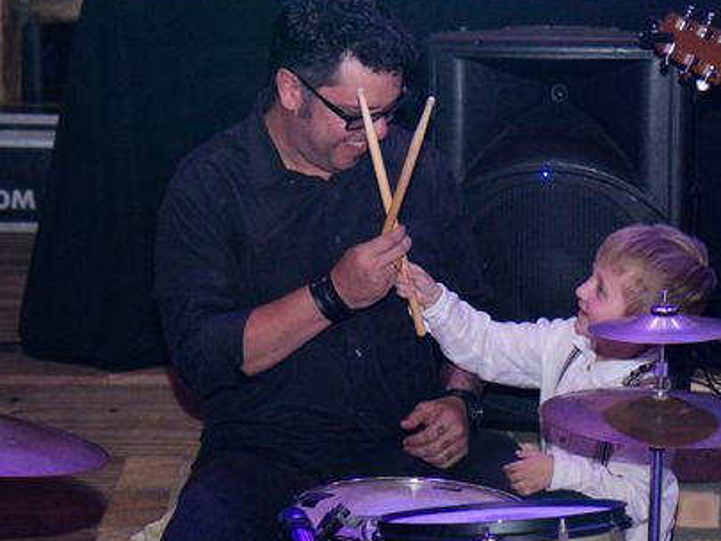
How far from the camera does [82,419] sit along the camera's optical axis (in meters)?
4.09

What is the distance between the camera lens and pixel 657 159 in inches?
132

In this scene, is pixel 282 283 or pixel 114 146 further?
pixel 114 146

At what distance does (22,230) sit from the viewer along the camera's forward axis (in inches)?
238

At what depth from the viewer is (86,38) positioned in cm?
399

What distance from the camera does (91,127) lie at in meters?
4.03

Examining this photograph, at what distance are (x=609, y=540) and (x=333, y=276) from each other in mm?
675

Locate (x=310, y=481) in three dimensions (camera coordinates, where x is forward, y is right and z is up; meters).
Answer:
(3.11, -0.09, -0.37)

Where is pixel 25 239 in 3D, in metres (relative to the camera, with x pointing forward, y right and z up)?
(5.99, -1.12, 0.10)

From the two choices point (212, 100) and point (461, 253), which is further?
point (212, 100)

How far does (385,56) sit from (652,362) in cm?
71

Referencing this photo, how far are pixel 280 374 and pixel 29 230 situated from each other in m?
3.01

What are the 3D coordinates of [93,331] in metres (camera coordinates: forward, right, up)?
(4.09, -0.61, -0.14)

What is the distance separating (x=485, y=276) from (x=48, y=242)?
116 cm

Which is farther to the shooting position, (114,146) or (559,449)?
(114,146)

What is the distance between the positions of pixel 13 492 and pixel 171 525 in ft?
3.37

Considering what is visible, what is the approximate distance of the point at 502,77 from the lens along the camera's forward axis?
3.44 metres

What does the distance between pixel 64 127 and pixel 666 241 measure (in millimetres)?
1589

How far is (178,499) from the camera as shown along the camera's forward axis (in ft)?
10.4

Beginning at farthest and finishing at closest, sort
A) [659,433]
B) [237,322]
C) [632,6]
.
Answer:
[632,6]
[237,322]
[659,433]

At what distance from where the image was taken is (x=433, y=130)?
11.5 ft

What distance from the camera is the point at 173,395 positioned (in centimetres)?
415

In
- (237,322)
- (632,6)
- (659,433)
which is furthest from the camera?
(632,6)
